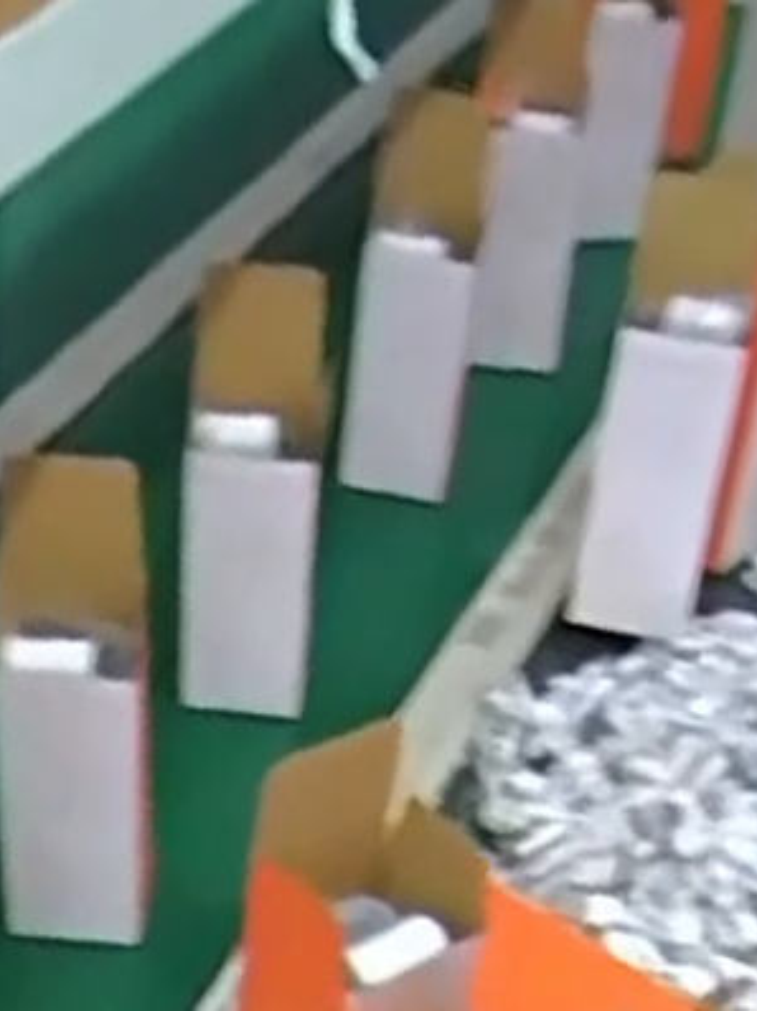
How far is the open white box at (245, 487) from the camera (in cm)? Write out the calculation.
Opposite edges: (271, 262), (233, 712)
Physical span ≈ 24.0 cm
Span in pixels = sqrt((271 - 233)^2 + (712 - 262)^2) = 452 px
Focal length ≈ 1860 px
Distance from the camera = focal length * physical span / span in pixels = 1860 * 24.0 / 452 = 98.8 cm
